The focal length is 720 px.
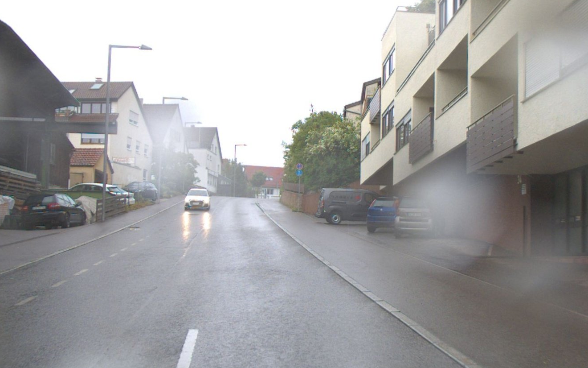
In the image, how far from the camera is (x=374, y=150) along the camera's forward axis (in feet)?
133

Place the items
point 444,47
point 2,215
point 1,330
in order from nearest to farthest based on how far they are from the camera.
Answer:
1. point 1,330
2. point 444,47
3. point 2,215

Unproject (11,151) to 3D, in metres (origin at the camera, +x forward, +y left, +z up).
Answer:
(48.08, 18.37, 1.99)

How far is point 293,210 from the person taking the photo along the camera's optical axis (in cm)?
5077

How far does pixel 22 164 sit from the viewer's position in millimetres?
44233

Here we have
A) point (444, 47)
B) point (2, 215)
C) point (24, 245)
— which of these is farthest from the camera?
point (2, 215)

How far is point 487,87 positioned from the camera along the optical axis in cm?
2037

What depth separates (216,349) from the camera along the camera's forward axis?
24.7 ft

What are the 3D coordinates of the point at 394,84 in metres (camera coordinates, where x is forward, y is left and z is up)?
(34.27, -4.83, 4.53)

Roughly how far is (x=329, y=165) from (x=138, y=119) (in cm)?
3468

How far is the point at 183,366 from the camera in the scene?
6.78 metres

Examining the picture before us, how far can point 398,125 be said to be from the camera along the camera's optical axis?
108ft

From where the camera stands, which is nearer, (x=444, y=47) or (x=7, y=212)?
(x=444, y=47)

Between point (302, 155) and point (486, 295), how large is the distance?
1639 inches

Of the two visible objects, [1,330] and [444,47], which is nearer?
[1,330]

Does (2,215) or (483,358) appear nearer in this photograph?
(483,358)

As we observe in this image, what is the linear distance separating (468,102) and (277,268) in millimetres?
8491

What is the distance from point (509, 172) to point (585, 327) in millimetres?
11699

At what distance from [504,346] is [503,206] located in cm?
1600

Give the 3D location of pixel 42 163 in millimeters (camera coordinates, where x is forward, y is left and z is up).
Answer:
(45565, 15542, 1223)

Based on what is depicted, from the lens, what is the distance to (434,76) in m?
25.6

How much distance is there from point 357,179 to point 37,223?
1016 inches

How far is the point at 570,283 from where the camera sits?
43.5ft
